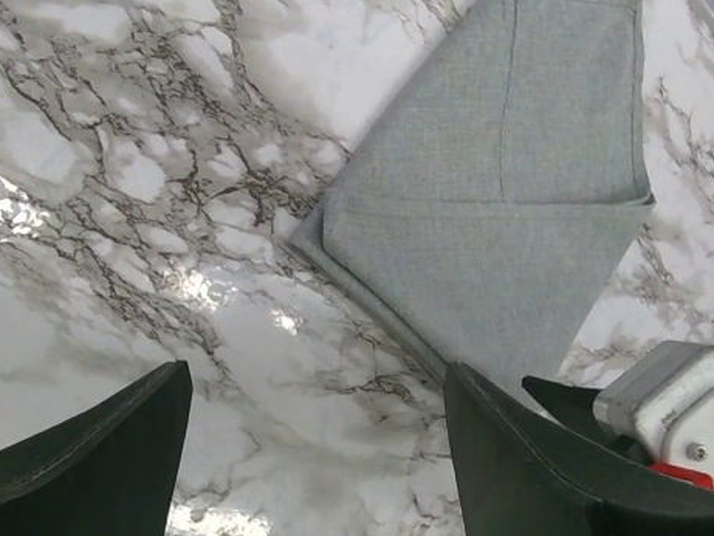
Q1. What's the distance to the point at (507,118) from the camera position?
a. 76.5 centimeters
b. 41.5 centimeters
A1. b

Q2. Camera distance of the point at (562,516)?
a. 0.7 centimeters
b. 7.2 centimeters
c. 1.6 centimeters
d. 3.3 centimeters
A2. b

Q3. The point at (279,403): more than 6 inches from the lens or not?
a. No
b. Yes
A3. b

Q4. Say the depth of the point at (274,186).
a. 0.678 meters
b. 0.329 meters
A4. b

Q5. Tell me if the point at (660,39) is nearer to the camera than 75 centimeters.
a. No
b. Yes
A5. b

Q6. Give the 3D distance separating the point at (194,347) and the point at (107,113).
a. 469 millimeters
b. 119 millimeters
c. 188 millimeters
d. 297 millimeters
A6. b

